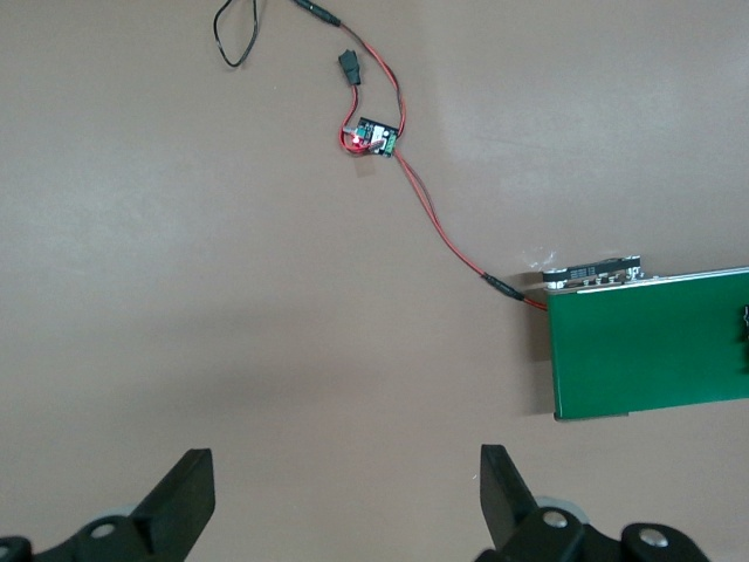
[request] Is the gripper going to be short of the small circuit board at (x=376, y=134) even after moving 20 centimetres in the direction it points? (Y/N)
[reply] Y
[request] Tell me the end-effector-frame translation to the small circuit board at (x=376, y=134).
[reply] 0.7 centimetres to the right / 21.0 centimetres up / 39.6 centimetres forward
